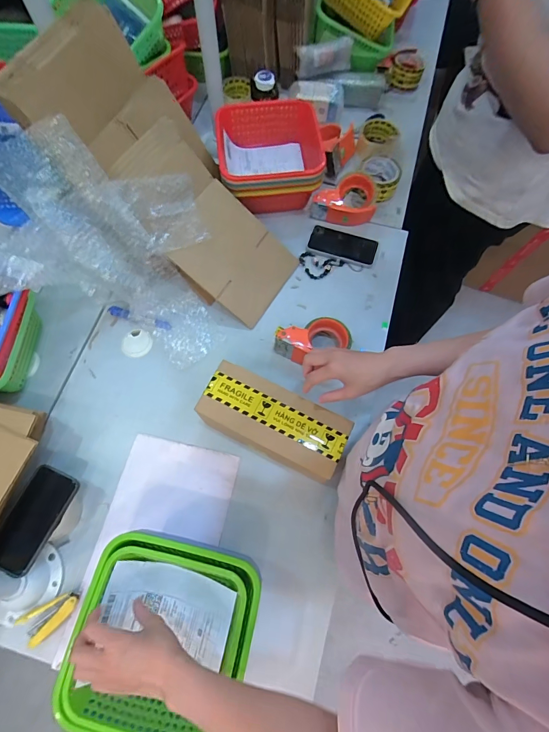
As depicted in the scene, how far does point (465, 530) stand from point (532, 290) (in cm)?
31.9

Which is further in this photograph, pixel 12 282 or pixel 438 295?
pixel 438 295

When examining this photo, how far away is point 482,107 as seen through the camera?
722 mm

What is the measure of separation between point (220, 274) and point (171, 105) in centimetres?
32.4

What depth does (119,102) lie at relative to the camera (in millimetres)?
656

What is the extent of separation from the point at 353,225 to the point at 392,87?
0.537m

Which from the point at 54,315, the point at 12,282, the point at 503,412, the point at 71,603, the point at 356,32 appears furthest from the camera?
the point at 356,32

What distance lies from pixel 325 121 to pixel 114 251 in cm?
71.6

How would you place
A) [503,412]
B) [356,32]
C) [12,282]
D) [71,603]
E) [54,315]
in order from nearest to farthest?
[503,412]
[71,603]
[12,282]
[54,315]
[356,32]

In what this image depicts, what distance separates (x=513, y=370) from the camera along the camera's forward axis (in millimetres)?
266

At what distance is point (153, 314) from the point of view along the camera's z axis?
720mm

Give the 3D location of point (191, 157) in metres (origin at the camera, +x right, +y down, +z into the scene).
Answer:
(-0.164, -0.407, 0.705)

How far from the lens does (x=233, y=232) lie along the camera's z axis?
0.735 meters

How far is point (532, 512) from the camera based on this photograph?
0.648 ft

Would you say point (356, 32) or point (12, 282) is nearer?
point (12, 282)

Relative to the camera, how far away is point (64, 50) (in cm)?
57.7

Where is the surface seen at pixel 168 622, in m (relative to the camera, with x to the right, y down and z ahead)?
(-0.153, 0.372, 0.479)

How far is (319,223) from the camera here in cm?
84.8

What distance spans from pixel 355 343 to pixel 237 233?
338mm

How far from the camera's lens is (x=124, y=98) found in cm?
65.2

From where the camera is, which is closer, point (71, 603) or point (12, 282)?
point (71, 603)

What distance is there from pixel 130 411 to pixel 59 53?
595 millimetres

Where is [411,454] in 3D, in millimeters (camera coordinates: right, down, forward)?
(121, 79, 302)
